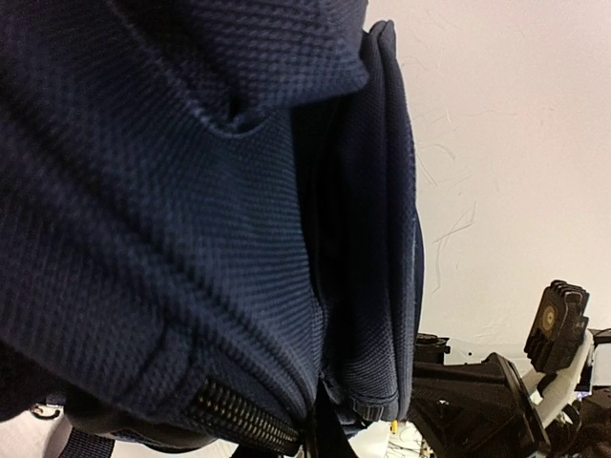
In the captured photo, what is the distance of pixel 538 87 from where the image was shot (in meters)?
0.464

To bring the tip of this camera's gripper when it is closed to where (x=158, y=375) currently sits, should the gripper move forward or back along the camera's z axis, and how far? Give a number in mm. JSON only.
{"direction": "back", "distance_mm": 45}

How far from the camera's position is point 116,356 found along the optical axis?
0.044m

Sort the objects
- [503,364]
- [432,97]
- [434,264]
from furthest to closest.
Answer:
[434,264], [432,97], [503,364]

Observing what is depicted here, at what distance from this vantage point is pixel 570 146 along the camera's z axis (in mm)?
467

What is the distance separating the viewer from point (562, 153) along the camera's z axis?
0.478 meters

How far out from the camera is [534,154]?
506 millimetres

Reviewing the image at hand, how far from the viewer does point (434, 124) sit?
0.573 metres

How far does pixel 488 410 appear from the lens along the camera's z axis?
152 mm

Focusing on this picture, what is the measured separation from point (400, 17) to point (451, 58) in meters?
0.129

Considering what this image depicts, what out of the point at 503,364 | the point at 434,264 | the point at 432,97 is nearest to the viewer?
the point at 503,364

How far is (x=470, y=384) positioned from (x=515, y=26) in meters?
0.634

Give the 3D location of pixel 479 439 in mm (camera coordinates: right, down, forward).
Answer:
(116, 138, 153)

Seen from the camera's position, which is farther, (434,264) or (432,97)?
(434,264)

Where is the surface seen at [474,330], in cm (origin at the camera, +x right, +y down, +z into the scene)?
(41.3, 25.0, 65.1)

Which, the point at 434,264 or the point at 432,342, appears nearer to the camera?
the point at 432,342

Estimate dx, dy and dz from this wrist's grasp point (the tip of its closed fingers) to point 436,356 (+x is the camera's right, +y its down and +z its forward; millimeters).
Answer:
(230, 168, 379)

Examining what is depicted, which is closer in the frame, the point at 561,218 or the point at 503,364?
the point at 503,364

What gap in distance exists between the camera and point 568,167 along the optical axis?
48.0 centimetres

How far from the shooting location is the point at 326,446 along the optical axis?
0.058 meters

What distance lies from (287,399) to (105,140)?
0.215 ft

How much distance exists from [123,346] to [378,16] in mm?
692

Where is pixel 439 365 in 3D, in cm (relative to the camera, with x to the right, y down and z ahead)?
(9.5, 9.5, 18.8)

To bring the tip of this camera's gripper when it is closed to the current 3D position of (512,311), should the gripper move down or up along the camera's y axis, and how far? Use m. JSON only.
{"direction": "down", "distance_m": 0.147}

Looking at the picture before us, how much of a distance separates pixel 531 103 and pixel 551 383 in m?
0.547

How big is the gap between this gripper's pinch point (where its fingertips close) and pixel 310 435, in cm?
3.1
